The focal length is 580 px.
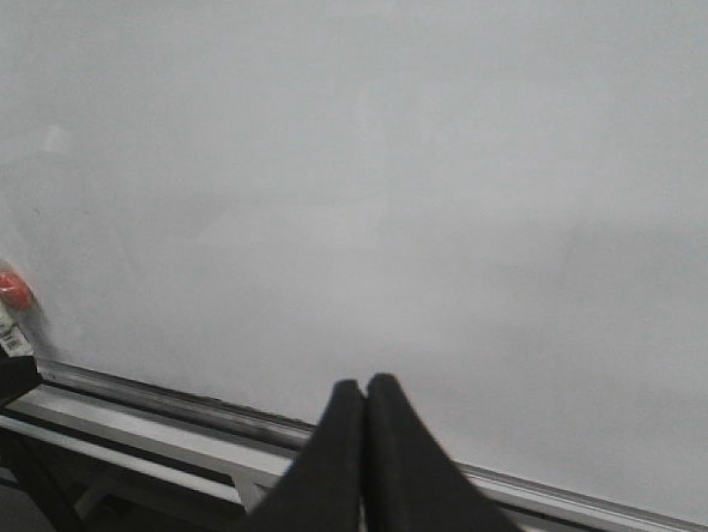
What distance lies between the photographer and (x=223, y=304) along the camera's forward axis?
309 mm

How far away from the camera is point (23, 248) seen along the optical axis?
0.357 metres

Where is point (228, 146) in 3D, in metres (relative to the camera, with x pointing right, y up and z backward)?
(-0.053, 0.050, -0.248)

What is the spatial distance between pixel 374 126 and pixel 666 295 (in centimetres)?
12.0

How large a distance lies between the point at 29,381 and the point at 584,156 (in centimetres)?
35.1

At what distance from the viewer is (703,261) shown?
0.630 feet

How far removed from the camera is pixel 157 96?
0.818 ft

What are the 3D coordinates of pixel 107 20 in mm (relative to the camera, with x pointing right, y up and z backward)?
(-99, 98, -239)

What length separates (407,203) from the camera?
0.227 meters

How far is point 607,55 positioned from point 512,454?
0.189 meters

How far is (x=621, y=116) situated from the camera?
0.178 metres

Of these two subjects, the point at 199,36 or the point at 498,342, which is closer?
the point at 199,36

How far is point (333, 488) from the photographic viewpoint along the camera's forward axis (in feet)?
0.248

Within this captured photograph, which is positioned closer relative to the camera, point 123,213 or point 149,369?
point 123,213

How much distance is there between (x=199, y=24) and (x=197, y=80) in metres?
0.022

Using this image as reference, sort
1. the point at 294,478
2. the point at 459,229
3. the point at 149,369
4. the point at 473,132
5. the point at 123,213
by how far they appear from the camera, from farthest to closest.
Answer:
the point at 149,369 → the point at 123,213 → the point at 459,229 → the point at 473,132 → the point at 294,478

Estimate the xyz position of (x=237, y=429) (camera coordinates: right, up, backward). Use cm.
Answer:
(-7.2, -10.2, -37.1)

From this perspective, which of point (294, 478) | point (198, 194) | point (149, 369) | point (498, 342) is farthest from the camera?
point (149, 369)

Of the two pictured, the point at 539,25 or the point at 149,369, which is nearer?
the point at 539,25

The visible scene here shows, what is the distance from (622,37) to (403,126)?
0.075 metres

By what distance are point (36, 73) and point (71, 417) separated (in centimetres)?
28.7

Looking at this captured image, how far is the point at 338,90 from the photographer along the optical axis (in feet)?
0.698

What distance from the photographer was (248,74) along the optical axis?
0.225 metres
